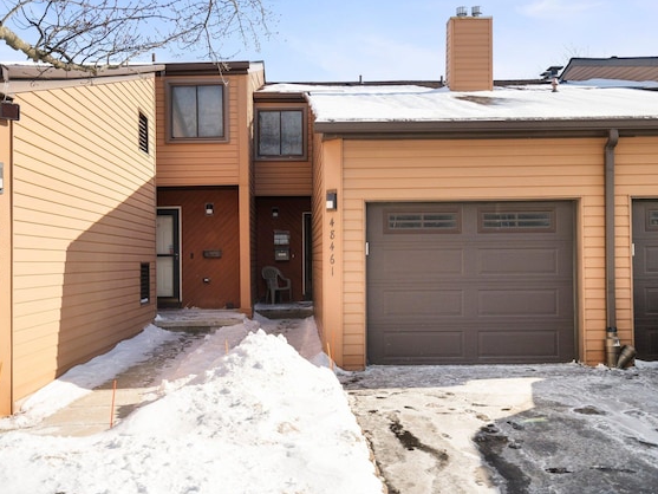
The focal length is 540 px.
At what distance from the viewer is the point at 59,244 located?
6.58m

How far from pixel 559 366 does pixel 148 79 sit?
8.74 m

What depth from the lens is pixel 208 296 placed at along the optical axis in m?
12.7

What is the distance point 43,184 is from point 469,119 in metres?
5.25

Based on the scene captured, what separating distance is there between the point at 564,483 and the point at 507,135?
4.75 metres

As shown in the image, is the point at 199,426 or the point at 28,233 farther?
the point at 28,233

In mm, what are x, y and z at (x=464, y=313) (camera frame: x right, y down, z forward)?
(1854, 912, 7434)

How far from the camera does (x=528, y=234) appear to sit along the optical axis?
24.7ft

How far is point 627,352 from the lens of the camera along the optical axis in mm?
7156

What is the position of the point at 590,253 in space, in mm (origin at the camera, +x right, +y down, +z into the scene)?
(3512, 87, 7360)

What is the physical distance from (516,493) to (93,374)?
17.5 ft

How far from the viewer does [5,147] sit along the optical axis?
5.40m

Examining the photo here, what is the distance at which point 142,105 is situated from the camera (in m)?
10.1

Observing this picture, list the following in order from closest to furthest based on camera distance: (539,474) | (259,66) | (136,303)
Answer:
(539,474)
(136,303)
(259,66)

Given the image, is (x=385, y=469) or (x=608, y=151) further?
(x=608, y=151)

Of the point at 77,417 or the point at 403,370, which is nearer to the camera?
the point at 77,417

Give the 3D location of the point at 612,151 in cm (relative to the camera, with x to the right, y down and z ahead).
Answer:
(376, -126, 726)

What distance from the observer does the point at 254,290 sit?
1276 cm

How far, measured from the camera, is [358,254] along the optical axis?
7.23m

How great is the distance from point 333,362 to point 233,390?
7.85 feet

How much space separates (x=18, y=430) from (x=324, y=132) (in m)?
4.70

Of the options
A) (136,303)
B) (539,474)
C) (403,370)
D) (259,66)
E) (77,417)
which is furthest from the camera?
(259,66)

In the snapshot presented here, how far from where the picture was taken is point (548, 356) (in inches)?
294
